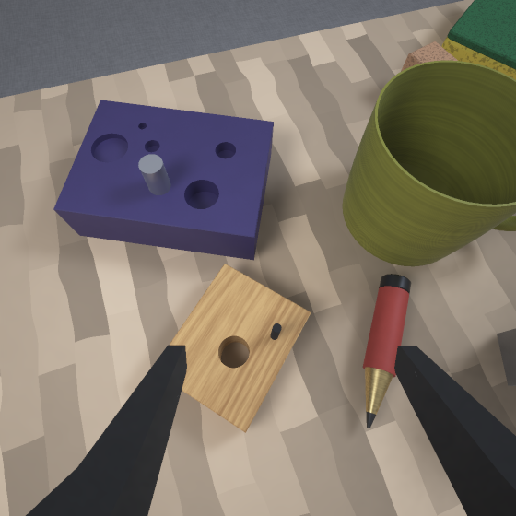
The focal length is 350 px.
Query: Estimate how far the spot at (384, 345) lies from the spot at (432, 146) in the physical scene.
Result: Approx. 14.7 cm.
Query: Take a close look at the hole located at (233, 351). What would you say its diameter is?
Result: Approx. 1.7 cm.
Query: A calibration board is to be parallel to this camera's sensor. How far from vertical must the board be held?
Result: Approx. 67°.
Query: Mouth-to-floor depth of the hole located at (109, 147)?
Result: Approx. 0.5 cm.
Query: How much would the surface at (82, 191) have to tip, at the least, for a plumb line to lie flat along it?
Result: Approx. 90°.
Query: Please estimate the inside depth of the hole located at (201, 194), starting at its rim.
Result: Approx. 1.3 cm.
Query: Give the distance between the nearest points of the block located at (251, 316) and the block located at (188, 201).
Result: Approx. 1.3 cm.
